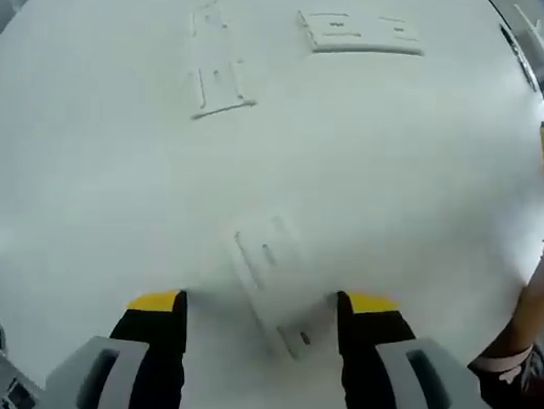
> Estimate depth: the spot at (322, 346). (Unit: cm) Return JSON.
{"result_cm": 11.9}
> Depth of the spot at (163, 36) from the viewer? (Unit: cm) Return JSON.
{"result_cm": 11.8}
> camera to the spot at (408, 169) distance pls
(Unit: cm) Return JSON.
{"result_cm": 12.3}
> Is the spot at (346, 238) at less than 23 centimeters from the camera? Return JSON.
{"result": true}
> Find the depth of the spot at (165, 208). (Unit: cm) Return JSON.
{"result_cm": 11.8}
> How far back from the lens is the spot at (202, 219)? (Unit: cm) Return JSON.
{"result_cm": 11.9}
